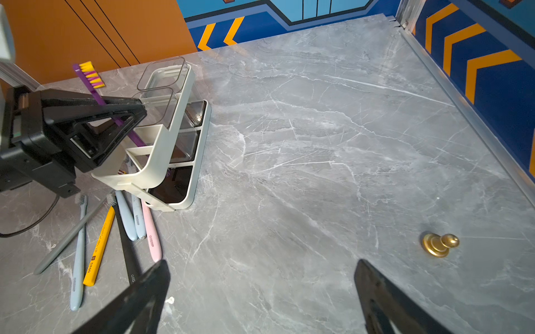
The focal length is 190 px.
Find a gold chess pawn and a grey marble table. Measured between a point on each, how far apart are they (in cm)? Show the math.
Gold chess pawn: at (439, 244), depth ~ 21.7 cm
Grey marble table: at (318, 144), depth ~ 33.0 cm
Gap across the image ~ 15.9 cm
Depth gap = 33.0 - 21.7 = 11.3 cm
Distance = sqrt(gap across the image**2 + depth gap**2) = sqrt(15.9**2 + 11.3**2) = 19.5 cm
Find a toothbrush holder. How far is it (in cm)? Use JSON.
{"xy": [162, 150], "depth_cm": 25.0}
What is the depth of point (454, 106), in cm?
32.1
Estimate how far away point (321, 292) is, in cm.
22.6
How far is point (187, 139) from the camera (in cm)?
36.1
